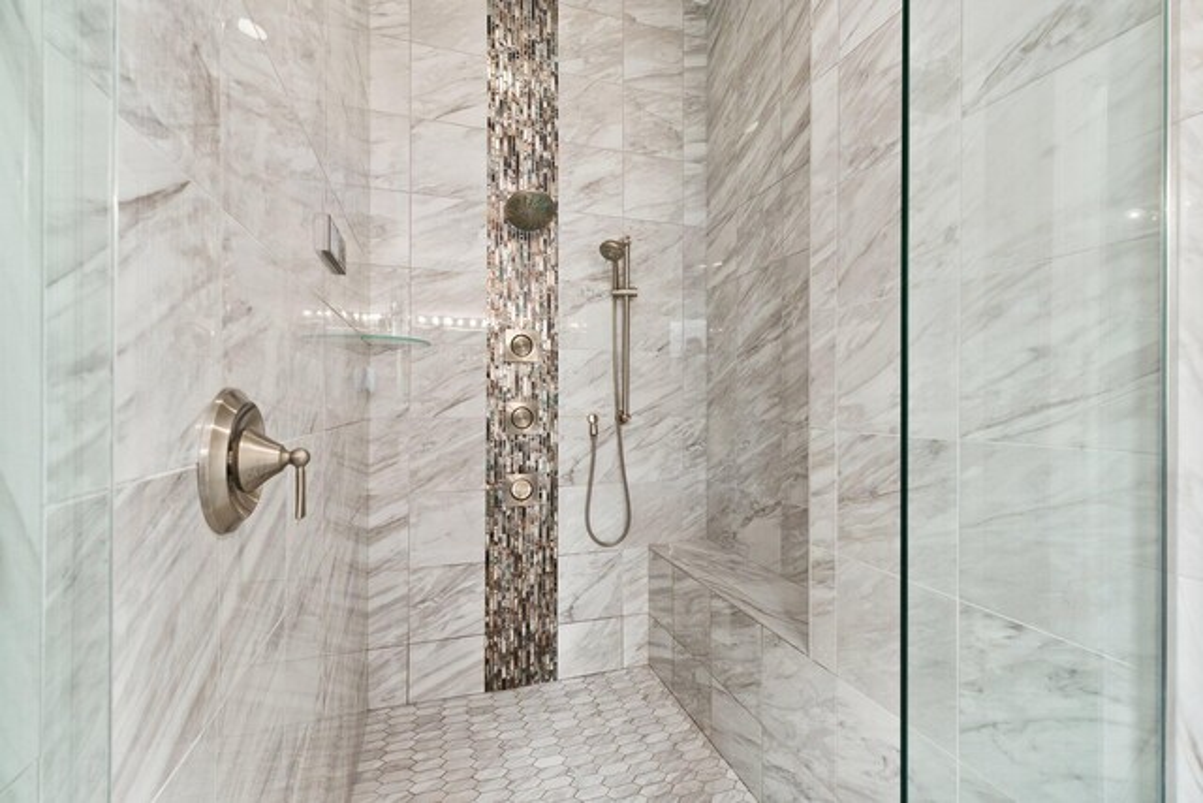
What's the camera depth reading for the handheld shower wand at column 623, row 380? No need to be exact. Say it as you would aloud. Nine feet.
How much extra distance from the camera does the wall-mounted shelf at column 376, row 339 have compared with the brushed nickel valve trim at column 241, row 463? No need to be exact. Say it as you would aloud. Four feet.
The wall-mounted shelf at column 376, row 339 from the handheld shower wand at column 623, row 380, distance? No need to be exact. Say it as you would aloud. Three feet.
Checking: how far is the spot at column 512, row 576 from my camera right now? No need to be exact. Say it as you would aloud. Eight feet.
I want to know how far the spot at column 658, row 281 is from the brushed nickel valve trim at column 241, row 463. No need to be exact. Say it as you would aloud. Seven feet.
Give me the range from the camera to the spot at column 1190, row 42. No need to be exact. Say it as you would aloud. Three feet.
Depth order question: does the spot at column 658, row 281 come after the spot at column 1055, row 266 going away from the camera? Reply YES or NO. YES.
